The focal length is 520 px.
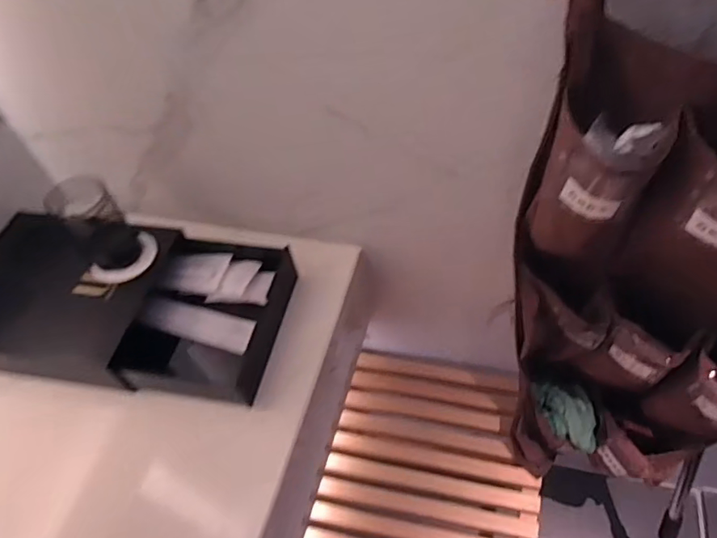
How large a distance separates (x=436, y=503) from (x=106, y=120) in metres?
0.818

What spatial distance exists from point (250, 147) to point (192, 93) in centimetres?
9.4

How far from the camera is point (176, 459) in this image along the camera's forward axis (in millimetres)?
1134

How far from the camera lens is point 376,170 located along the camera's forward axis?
70.4 cm

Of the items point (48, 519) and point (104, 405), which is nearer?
point (48, 519)

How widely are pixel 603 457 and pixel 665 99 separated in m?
0.626

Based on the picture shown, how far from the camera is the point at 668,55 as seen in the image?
1.286 ft

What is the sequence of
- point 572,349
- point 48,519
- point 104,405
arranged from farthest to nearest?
point 104,405
point 48,519
point 572,349

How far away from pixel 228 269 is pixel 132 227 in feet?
0.452

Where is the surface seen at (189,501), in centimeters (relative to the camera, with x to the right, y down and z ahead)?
(-36.1, 50.6, 113.3)

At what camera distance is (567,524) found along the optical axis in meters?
1.243

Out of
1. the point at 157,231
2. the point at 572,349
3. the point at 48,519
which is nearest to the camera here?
the point at 572,349

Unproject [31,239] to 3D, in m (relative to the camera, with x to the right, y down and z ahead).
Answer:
(-0.502, -0.043, 0.856)

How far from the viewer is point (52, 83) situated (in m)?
0.731

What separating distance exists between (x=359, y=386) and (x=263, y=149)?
509 mm

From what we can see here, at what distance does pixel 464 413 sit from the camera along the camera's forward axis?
0.992 m

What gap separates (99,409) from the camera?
1.009 meters

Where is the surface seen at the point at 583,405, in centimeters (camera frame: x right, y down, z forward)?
(36.3, 22.0, 78.7)

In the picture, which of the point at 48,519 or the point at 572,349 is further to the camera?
the point at 48,519

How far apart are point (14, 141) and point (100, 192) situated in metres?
0.216

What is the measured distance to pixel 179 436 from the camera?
1.152 m

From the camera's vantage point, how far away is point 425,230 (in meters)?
0.773

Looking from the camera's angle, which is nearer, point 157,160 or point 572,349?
point 572,349
